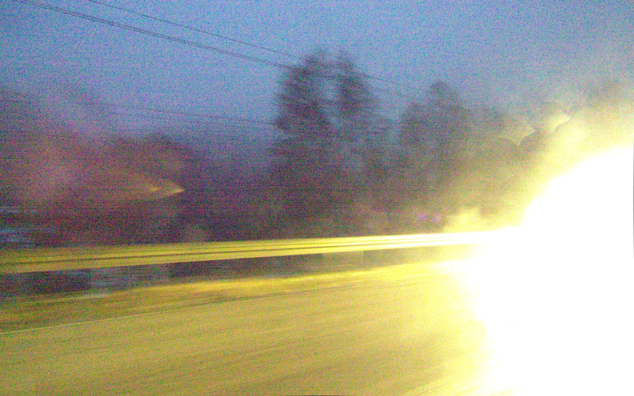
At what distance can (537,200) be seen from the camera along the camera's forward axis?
11.0m

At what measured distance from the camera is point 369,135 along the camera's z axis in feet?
93.5

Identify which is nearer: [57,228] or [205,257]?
[205,257]

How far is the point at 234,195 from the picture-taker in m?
73.7

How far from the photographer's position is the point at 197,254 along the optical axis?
5.56 m

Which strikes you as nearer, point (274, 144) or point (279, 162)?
point (274, 144)

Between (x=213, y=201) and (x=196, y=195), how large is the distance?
1375 millimetres

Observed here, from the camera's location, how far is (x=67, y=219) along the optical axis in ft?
59.9

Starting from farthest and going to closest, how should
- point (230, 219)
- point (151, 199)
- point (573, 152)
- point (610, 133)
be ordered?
point (230, 219) > point (573, 152) > point (610, 133) > point (151, 199)

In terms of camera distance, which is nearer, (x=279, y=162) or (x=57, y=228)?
(x=57, y=228)

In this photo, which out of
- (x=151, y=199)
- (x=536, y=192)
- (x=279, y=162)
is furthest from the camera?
(x=279, y=162)

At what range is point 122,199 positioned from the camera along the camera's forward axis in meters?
21.8

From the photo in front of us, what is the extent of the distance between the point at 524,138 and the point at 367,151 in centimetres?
2129

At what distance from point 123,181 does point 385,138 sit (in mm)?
23495

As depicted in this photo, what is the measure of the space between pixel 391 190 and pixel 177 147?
56528 mm

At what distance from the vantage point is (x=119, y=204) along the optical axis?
21575 mm

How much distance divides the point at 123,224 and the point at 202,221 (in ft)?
14.5

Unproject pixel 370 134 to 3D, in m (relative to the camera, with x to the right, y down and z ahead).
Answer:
(5.48, -6.80, 34.71)

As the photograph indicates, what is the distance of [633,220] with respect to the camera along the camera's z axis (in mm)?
10124

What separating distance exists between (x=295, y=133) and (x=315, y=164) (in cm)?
556

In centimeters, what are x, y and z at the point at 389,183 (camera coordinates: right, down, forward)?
(637, -151, 2966)

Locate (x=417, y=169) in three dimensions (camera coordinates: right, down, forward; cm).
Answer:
(953, -287, 3168)

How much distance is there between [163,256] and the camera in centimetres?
527
